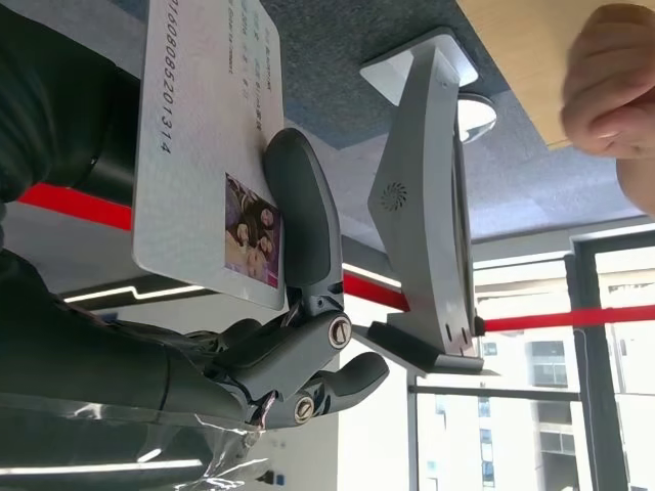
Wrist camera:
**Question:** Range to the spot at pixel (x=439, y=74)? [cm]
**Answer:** approximately 149.4 centimeters

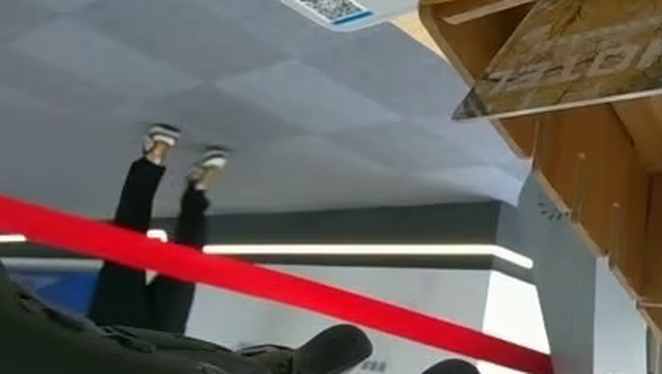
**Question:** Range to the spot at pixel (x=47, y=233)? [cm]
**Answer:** approximately 83.3 centimeters

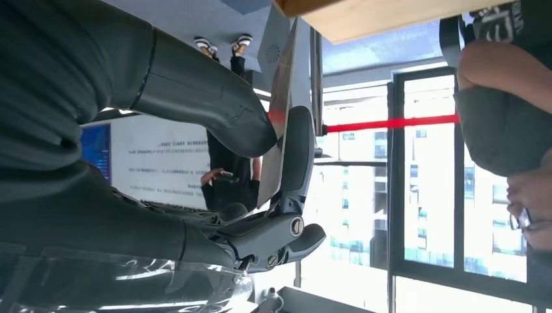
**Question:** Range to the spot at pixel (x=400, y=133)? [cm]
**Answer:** approximately 333.5 centimeters

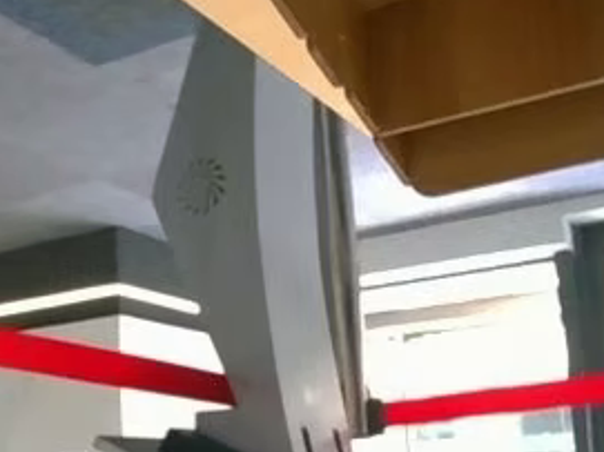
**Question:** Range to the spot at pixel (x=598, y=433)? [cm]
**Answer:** approximately 347.4 centimeters

